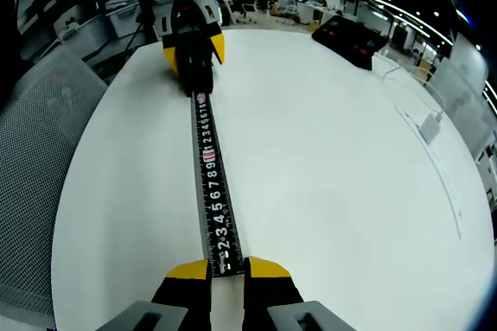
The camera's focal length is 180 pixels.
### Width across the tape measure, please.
26 mm

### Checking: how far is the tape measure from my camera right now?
129 mm

